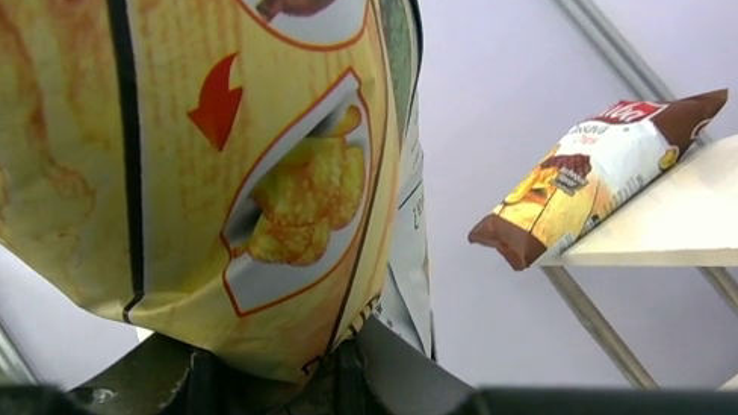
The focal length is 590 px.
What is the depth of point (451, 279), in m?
0.88
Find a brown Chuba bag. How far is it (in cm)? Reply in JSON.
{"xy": [613, 153], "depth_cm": 63.3}
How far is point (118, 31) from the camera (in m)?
0.06
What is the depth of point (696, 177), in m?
0.55
